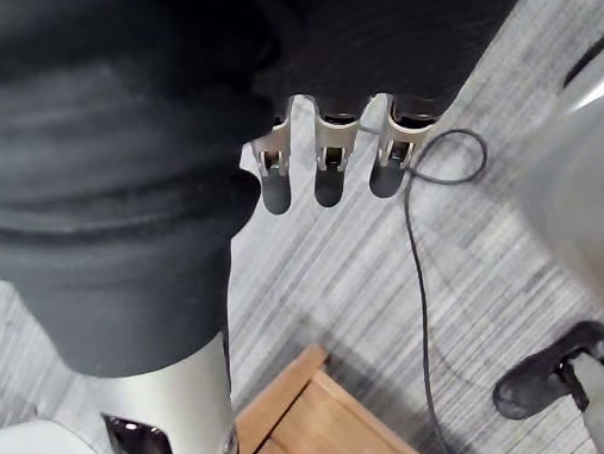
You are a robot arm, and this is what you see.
1. Camera-wise, the surface at (x=434, y=253) or the surface at (x=425, y=30), which is closer?
surface at (x=425, y=30)
2. How far are the surface at (x=434, y=253) and the surface at (x=160, y=163) from each other (cm)? Leave out the unit.
56.3
3. Give me the depth of the surface at (x=160, y=163). Report lengths in cm. Leave out the unit.
4.9
4. Order the surface at (x=216, y=237) and the surface at (x=593, y=354) by distance to the camera: which is closest?
surface at (x=216, y=237)
